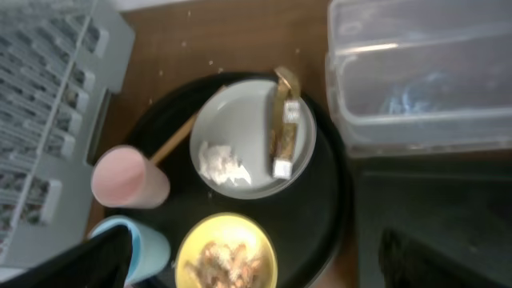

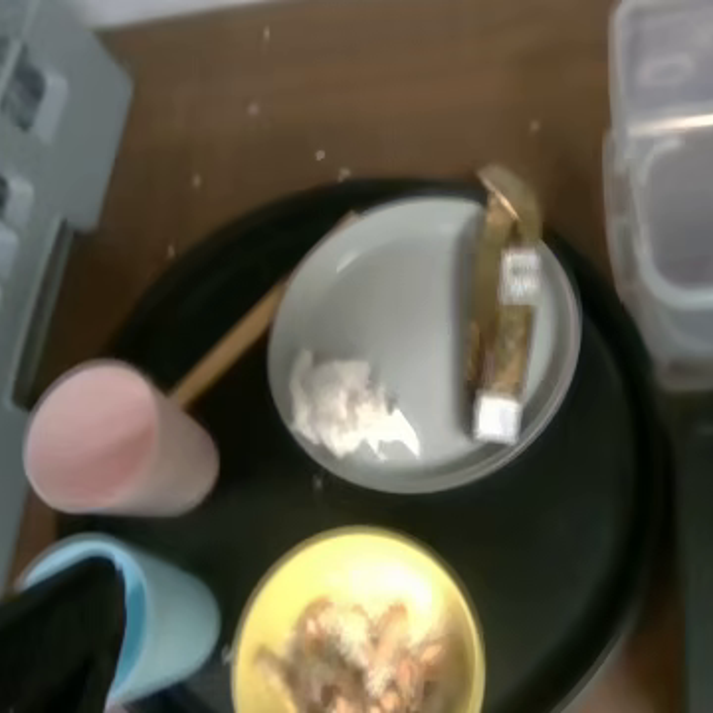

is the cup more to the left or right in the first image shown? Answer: left
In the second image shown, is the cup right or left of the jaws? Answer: left
